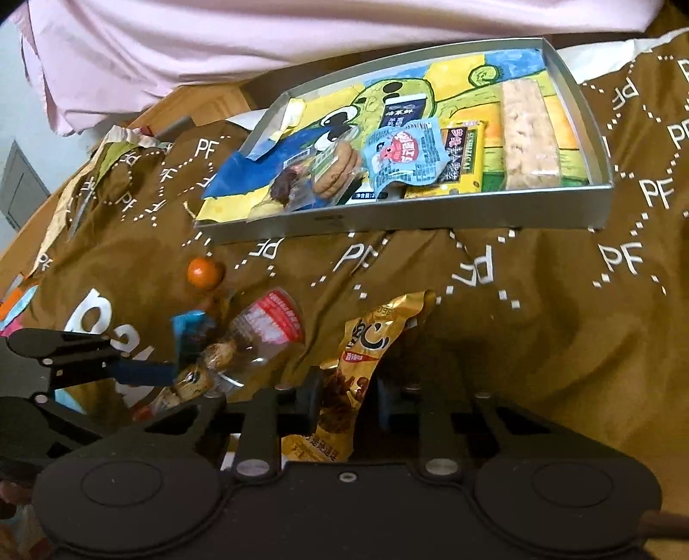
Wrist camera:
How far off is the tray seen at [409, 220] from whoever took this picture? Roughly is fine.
20 cm.
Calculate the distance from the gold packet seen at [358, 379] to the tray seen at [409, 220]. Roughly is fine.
11 cm.
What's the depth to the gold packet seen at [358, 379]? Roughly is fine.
13 cm.
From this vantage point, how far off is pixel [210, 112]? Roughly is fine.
43 cm.
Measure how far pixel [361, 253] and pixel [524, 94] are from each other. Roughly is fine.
18 cm.
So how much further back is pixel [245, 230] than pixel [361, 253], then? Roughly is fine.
5 cm.
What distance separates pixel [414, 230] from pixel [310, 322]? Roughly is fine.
9 cm.
